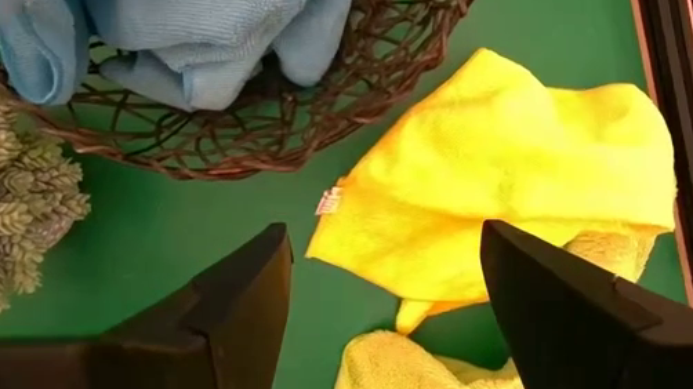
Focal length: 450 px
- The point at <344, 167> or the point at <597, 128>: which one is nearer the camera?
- Should be the point at <597, 128>.
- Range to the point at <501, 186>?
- Roughly 27.2 cm from the viewpoint.
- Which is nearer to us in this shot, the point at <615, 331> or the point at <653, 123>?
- The point at <615, 331> is closer to the camera.
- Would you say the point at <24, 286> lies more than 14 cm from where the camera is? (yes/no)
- yes
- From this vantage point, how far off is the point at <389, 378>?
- 33.9 cm.
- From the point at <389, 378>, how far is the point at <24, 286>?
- approx 25.1 cm
